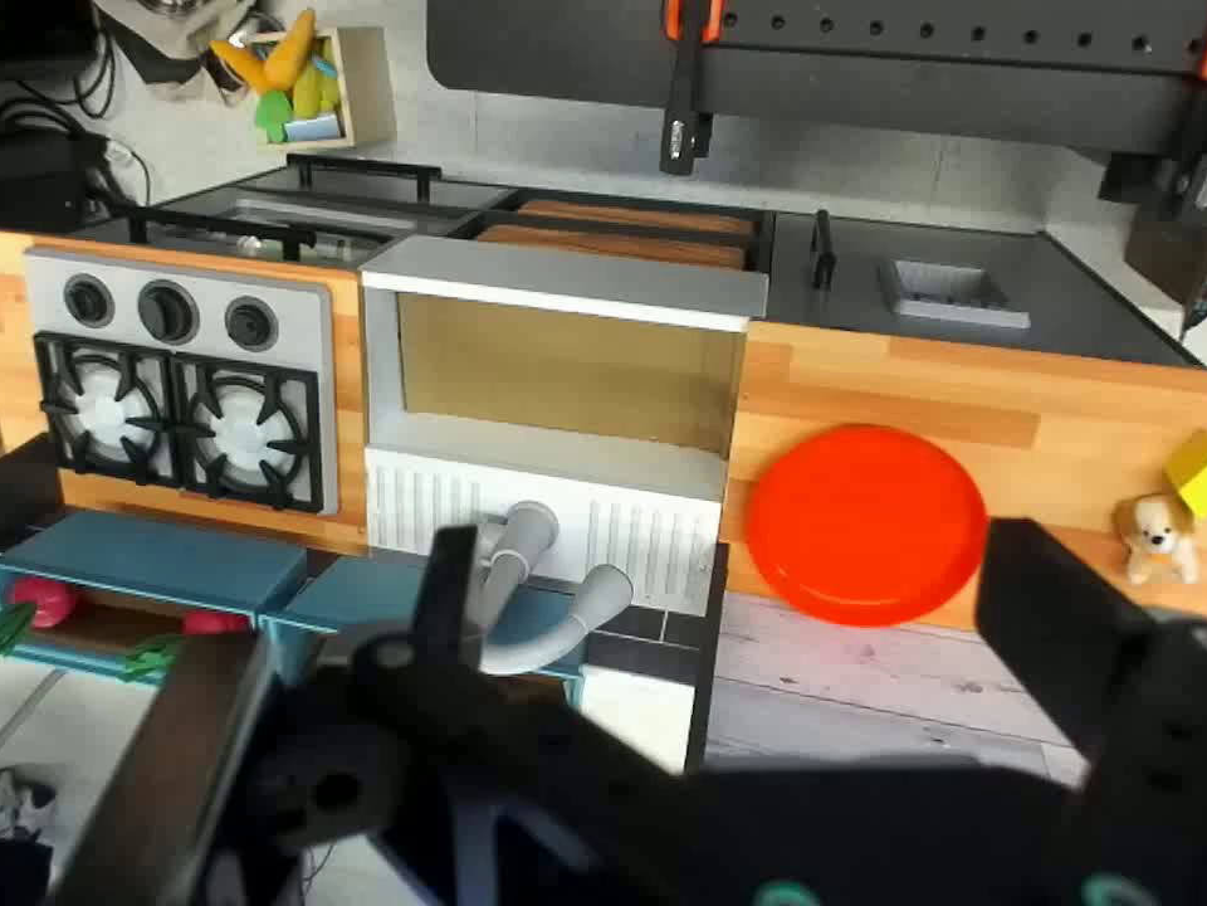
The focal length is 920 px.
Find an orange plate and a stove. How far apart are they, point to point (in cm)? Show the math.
Orange plate: pixel (866, 524), depth ≈ 76.7 cm
Stove: pixel (189, 389), depth ≈ 88.4 cm
Offset across the image ≈ 62.5 cm
Depth offset = 88.4 − 76.7 = 11.7 cm
Total distance = √(offset across the image² + depth offset²) = √(62.5² + 11.7²) = 63.6 cm
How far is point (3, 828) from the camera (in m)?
2.23
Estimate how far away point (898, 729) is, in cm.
73.0
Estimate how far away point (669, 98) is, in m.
0.53
